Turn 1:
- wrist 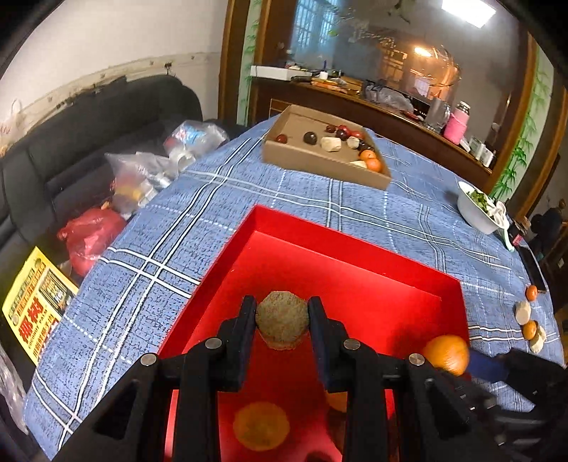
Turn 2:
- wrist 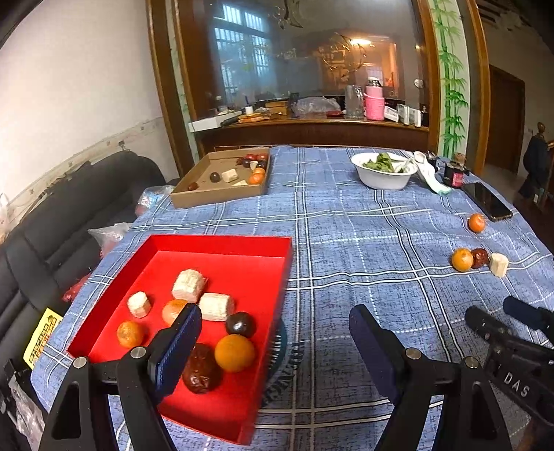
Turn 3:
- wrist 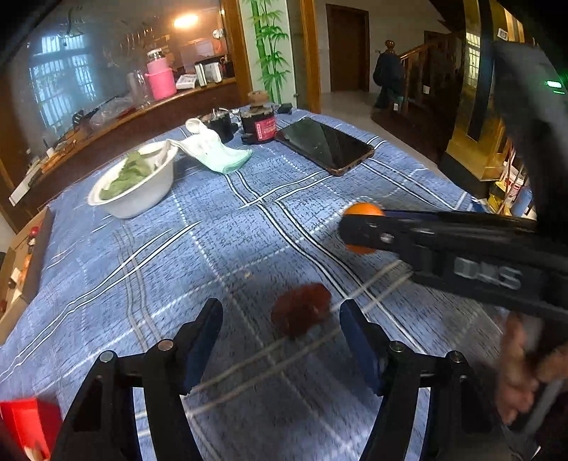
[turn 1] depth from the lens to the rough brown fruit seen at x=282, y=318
10.4 centimetres

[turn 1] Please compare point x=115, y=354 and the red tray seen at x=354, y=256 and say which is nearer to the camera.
Point x=115, y=354

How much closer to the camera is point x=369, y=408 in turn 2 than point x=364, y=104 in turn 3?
276.6 centimetres

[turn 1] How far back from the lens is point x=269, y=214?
20.5 centimetres

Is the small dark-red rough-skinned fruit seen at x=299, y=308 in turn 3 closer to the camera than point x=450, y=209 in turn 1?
Yes

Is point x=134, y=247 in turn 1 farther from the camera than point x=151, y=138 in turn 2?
No

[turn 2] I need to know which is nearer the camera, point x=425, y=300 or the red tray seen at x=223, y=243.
Point x=425, y=300

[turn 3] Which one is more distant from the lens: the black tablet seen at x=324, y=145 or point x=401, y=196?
The black tablet seen at x=324, y=145

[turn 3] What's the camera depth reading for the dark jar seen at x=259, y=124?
31.7 centimetres

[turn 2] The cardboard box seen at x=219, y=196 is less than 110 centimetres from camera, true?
Yes

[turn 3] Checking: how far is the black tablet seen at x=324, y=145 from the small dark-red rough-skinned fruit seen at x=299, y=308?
24.1 centimetres

